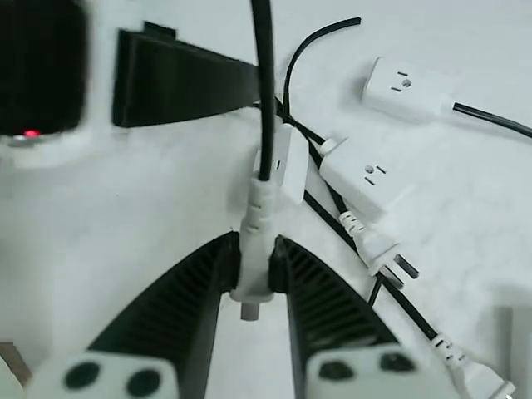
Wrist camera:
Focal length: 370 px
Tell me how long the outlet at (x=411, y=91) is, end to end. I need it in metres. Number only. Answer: 0.064
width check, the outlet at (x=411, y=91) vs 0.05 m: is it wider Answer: Nope
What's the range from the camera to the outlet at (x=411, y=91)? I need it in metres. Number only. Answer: 0.249
